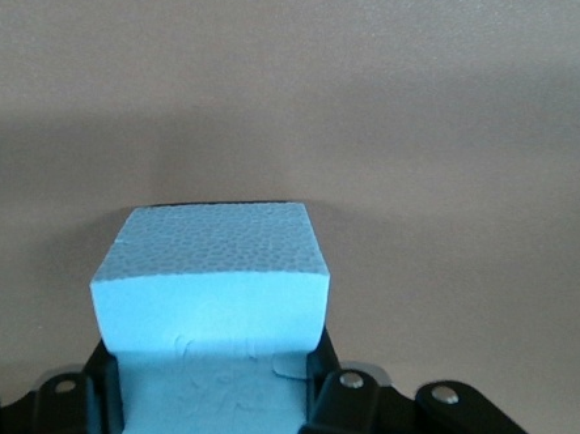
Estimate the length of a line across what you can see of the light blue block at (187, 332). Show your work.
Actual size ≈ 5.5 cm
Endpoints: (101, 332), (320, 332)
Size in pixels = 320 - 101 = 219 px
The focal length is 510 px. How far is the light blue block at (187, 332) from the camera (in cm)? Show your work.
Distance = focal length × actual size / size in pixels = 510 × 5.5 / 219 = 12.8 cm
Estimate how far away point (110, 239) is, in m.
0.190
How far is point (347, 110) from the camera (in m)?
0.184
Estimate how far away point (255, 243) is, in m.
0.141
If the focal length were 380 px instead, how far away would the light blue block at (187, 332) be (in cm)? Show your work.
Distance = focal length × actual size / size in pixels = 380 × 5.5 / 219 = 9.5 cm
